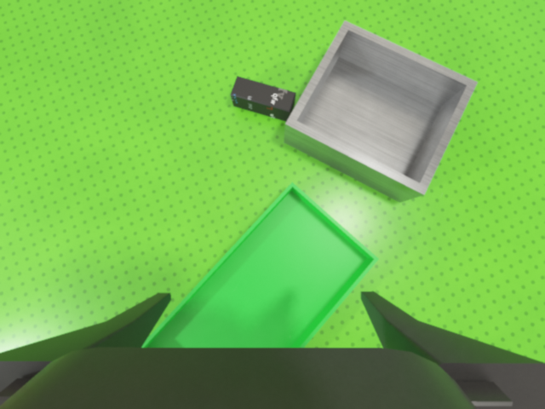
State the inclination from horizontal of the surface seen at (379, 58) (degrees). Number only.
90
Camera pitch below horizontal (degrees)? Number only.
81
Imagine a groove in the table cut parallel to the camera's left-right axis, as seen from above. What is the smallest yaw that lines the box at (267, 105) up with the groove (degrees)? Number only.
18
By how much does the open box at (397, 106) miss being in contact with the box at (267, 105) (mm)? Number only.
5
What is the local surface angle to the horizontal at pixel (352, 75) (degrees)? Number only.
0
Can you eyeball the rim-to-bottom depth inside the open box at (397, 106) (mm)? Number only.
30
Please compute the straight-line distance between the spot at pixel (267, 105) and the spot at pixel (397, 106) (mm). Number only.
113
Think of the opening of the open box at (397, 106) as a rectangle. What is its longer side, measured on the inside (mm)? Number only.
99
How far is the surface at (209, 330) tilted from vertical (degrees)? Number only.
90
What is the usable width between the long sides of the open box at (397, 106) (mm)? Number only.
86
